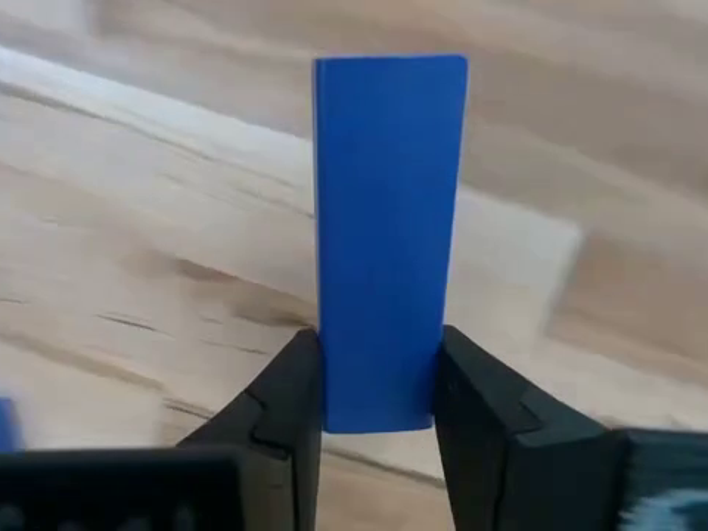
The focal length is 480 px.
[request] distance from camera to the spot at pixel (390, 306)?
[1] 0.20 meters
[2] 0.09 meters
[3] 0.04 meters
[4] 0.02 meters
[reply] 2
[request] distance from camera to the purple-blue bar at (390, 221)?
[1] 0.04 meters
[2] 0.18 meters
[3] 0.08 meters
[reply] 3
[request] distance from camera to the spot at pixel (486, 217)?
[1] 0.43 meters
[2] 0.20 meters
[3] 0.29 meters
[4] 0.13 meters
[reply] 4
